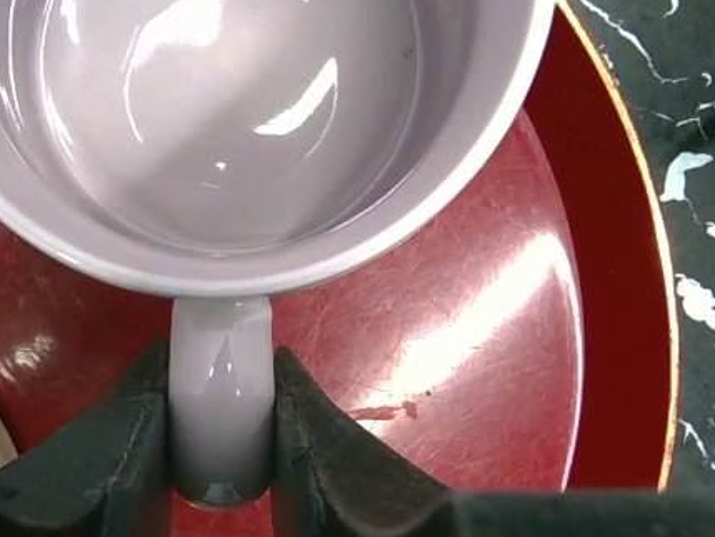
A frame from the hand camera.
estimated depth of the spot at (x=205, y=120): 5.0 in
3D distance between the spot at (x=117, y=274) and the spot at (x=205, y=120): 1.9 in
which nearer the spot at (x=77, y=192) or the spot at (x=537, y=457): the spot at (x=77, y=192)
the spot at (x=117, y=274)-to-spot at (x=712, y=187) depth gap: 4.7 in
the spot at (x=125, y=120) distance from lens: 4.9 in
